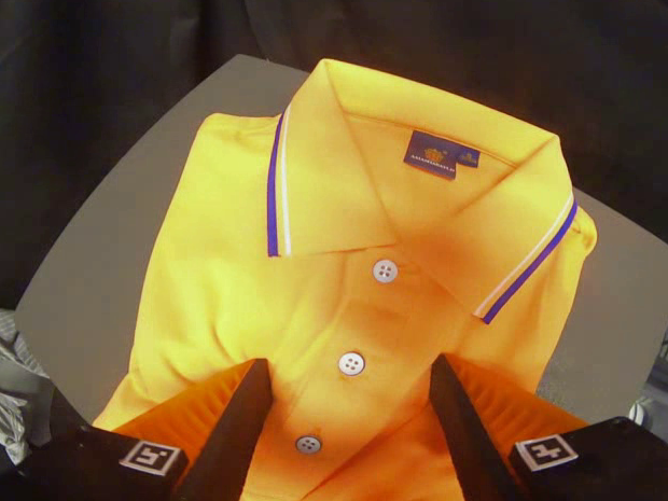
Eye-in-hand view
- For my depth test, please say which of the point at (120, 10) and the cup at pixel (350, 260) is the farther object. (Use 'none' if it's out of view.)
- none
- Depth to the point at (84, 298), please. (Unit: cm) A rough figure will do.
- About 25 cm.
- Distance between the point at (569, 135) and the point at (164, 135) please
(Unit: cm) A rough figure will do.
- About 76 cm.
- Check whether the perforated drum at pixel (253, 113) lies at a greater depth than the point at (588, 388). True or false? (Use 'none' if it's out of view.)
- none
